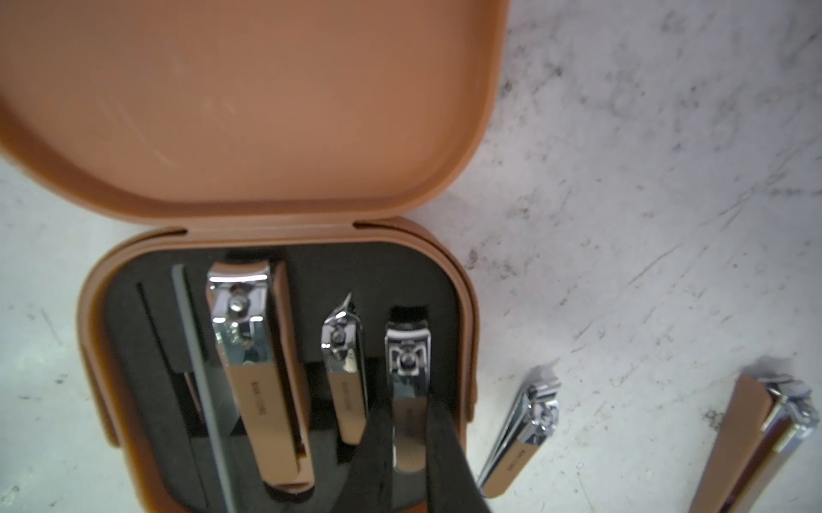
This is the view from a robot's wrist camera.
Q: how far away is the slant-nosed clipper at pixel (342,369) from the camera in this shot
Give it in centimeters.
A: Around 9 cm.
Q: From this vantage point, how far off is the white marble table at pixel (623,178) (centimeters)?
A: Around 10 cm.
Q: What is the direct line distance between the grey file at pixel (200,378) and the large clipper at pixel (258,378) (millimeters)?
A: Around 22 mm.
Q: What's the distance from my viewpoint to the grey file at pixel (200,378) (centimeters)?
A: Around 9 cm.
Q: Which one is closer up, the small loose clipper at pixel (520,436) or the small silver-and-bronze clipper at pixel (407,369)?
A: The small silver-and-bronze clipper.
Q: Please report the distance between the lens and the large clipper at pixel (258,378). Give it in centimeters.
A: Around 8 cm.
